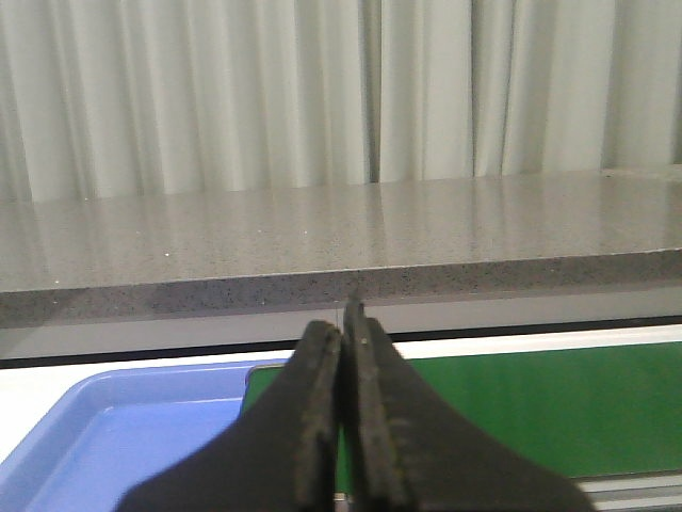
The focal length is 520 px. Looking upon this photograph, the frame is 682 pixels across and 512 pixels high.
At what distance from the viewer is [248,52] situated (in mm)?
1106

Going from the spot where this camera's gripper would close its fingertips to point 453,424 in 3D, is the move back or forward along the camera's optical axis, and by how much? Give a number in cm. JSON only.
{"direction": "back", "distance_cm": 4.2}

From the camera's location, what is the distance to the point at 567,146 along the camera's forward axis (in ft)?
4.00

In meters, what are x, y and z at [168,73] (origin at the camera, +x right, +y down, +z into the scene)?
(-0.362, -0.339, 1.110)

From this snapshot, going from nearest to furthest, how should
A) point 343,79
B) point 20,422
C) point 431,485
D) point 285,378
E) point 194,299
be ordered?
point 431,485, point 285,378, point 20,422, point 194,299, point 343,79

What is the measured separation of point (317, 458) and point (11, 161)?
1298 millimetres

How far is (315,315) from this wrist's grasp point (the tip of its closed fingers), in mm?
506

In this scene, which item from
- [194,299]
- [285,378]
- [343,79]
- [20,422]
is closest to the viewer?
[285,378]

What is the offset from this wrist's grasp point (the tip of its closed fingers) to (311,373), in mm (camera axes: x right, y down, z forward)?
(-5, -10, -29)

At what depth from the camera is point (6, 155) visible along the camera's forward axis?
1132 millimetres

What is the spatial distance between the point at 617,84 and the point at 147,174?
1071 millimetres

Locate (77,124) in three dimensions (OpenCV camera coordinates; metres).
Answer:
(-0.572, -0.239, 1.147)

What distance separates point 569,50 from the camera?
1.17 m

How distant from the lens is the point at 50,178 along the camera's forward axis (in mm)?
1159

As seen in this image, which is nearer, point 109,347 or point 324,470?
point 324,470

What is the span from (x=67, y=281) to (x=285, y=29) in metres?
0.69

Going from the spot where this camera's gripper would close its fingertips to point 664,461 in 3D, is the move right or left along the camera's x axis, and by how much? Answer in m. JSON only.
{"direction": "right", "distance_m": 0.189}

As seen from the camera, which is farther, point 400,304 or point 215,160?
point 215,160

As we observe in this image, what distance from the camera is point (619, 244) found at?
0.63 metres

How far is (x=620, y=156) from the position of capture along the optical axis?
1255 mm

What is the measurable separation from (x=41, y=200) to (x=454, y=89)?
36.41 inches

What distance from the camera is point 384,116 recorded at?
1.14 meters

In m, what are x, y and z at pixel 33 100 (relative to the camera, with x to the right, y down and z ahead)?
(-0.642, -0.279, 1.107)

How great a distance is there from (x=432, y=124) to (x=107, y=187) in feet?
2.39

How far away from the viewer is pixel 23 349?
2.026ft

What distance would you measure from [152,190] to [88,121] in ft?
0.62
